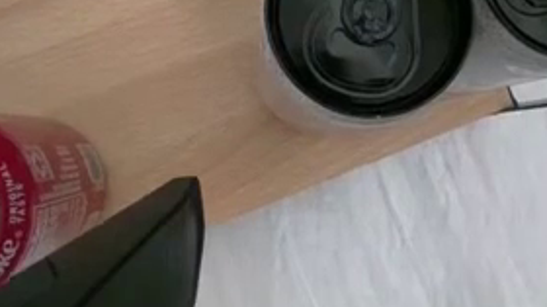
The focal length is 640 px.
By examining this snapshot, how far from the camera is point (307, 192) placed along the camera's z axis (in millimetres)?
356

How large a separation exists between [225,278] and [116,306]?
0.287m

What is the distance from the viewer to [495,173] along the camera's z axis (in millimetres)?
359

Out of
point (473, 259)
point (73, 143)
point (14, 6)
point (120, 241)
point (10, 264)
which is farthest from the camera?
point (473, 259)

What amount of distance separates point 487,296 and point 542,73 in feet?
0.715

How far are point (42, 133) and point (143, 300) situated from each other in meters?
0.178

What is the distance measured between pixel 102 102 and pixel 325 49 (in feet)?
0.582

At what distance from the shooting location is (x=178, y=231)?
0.296 ft

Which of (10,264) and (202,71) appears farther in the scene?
(202,71)

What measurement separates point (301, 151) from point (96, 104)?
10.0 centimetres

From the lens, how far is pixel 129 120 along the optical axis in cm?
30.6

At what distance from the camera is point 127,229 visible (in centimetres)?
8.4

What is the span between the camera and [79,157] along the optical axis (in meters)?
0.267

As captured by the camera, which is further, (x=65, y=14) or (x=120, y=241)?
(x=65, y=14)

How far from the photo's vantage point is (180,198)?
95 mm

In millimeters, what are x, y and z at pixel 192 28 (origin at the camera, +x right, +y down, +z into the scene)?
(-39, -61, 307)

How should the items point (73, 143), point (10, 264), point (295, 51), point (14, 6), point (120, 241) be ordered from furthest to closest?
point (14, 6) → point (73, 143) → point (10, 264) → point (295, 51) → point (120, 241)

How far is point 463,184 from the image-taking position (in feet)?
1.174

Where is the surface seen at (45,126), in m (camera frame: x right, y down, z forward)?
(-0.093, -0.012, 0.267)

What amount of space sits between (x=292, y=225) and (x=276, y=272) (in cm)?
2.7

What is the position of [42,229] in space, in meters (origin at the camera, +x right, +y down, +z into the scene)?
(-0.073, 0.024, 0.209)

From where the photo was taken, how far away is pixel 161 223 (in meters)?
0.086

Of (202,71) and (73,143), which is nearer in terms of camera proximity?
(73,143)
